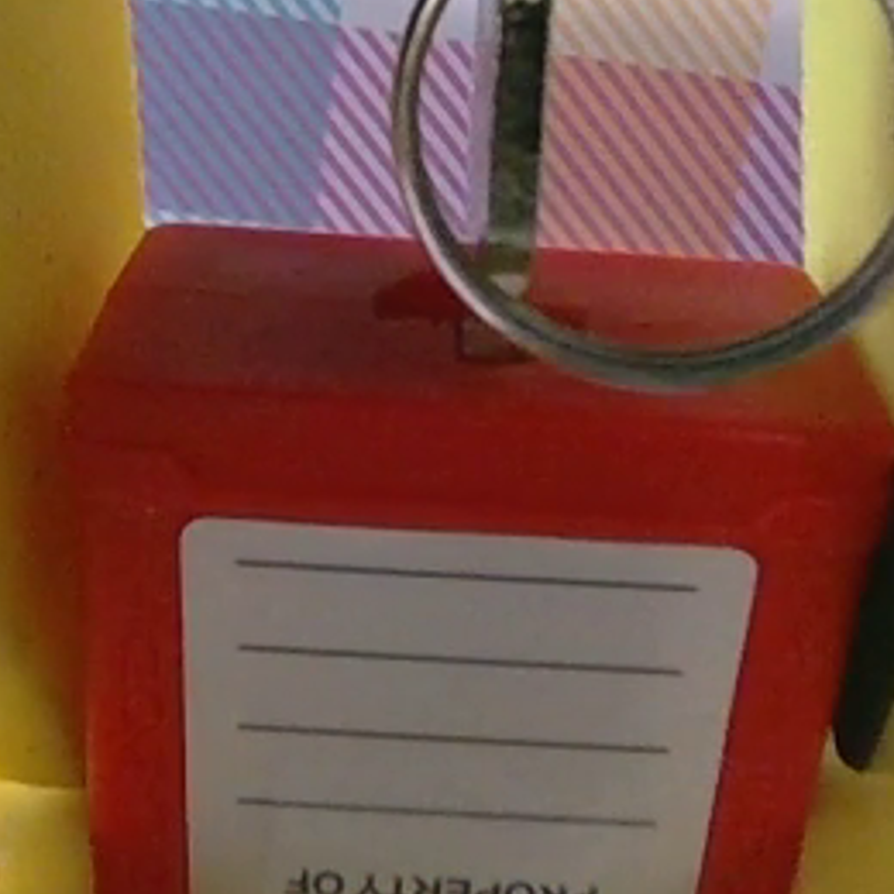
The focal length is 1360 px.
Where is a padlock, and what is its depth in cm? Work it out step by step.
Position in the image: (459, 655)
Edges: (65, 436), (892, 490)
Span in pixels = √((892 − 65)² + (490 − 436)²) = 829 px
True span ≈ 3.8 cm
Distance from the camera = focal length × true span / span in pixels = 1360 × 3.8 / 829 = 6.2 cm
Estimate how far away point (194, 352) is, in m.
0.063
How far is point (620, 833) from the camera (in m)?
0.067
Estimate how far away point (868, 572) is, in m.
0.064
